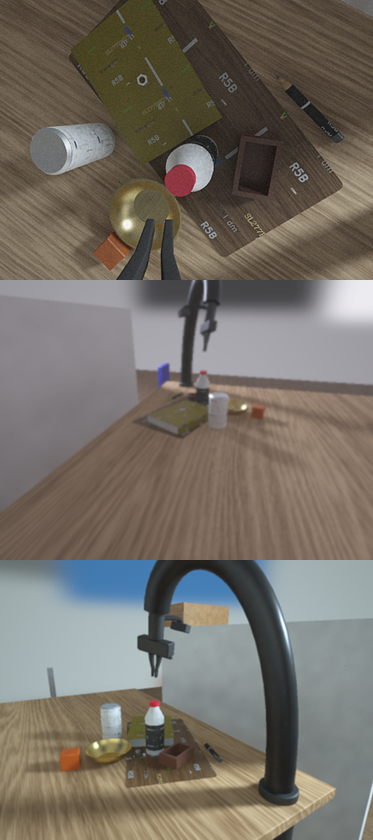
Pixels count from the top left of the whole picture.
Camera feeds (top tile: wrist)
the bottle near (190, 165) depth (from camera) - 23.3 cm.
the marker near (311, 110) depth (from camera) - 32.2 cm.
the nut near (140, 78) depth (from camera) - 34.5 cm.
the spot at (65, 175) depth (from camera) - 43.9 cm.
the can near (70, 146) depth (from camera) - 29.1 cm.
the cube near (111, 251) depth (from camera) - 38.6 cm.
